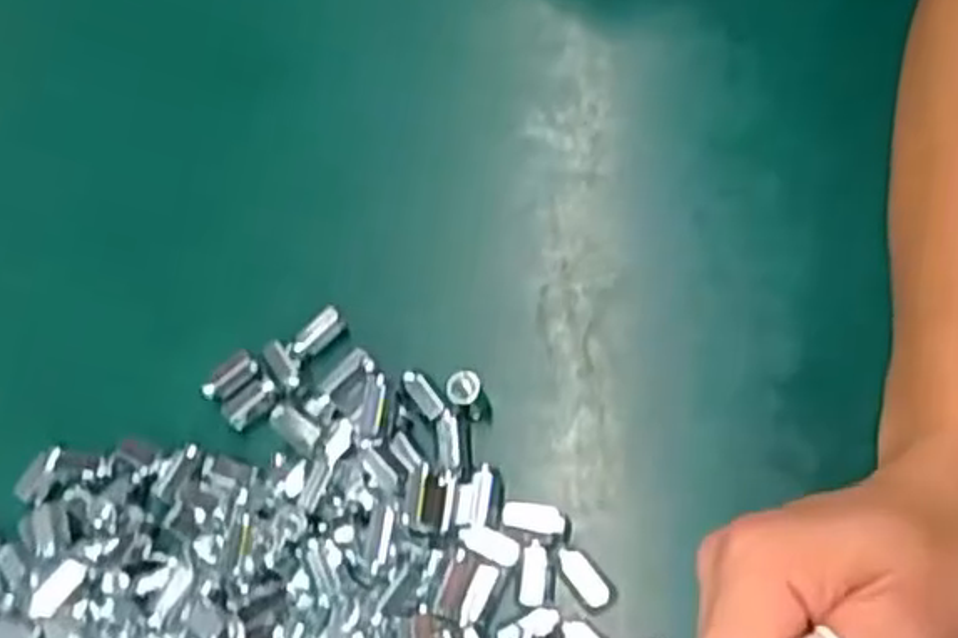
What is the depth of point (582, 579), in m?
0.344
